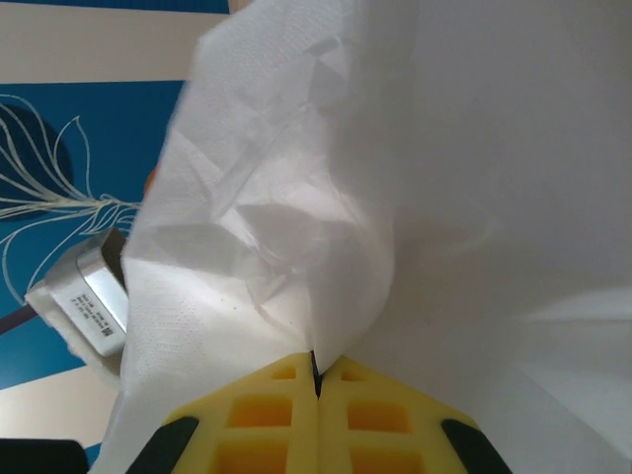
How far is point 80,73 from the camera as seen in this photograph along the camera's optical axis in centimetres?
55.6

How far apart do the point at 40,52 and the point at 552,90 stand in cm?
63.1

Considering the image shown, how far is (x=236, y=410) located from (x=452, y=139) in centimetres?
16.7

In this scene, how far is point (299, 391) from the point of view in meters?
0.072

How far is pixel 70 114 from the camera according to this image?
551mm

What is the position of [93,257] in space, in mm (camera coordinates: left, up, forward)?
(86, -8, 149)

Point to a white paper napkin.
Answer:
[297, 197]

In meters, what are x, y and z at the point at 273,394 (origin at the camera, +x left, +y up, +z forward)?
(0.008, -0.029, 0.072)

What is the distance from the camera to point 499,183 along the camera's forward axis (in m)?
0.193

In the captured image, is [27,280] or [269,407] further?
[27,280]

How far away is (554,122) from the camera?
202 millimetres

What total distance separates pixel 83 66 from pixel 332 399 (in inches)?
25.78

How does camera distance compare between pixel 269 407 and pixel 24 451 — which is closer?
pixel 269 407

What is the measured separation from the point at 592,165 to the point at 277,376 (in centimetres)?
20.3

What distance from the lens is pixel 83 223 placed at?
22.06 inches

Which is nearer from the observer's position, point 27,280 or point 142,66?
point 27,280

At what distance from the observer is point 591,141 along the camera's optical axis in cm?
20.1

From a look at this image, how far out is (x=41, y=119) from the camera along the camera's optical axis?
1.756ft
